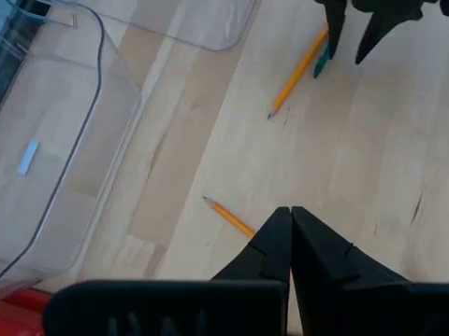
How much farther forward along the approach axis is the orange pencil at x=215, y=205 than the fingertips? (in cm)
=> Roughly 19.2 cm.
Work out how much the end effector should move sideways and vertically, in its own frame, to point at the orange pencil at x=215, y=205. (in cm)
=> Move the gripper 6.1 cm to the left and 8.8 cm down.
